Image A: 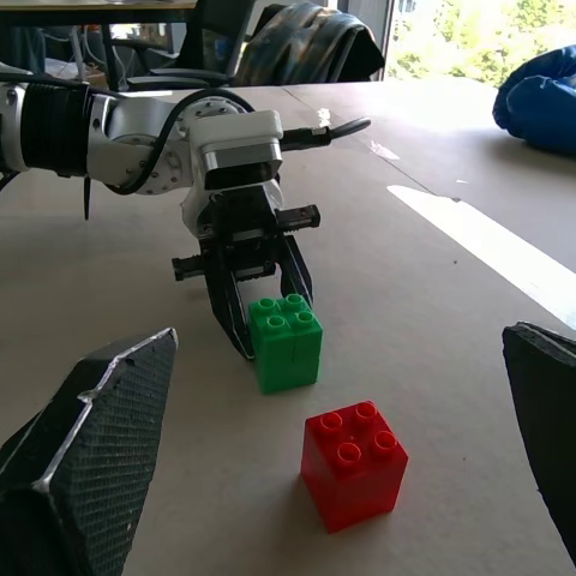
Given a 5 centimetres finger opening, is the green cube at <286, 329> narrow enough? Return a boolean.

true

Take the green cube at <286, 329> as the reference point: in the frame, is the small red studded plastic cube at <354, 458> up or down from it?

down

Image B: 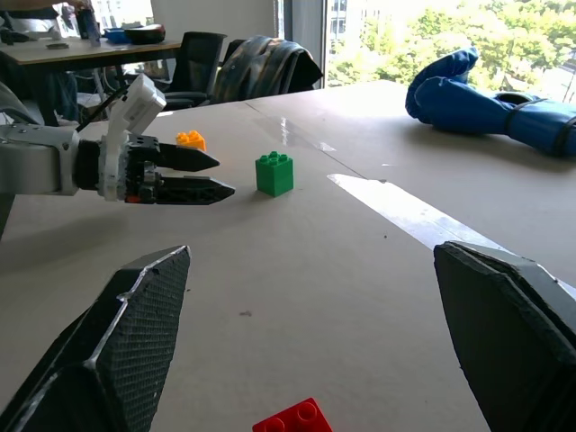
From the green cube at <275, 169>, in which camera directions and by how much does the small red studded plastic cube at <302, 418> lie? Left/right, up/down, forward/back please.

right by 1.8 centimetres, then down by 14.4 centimetres, then back by 22.8 centimetres

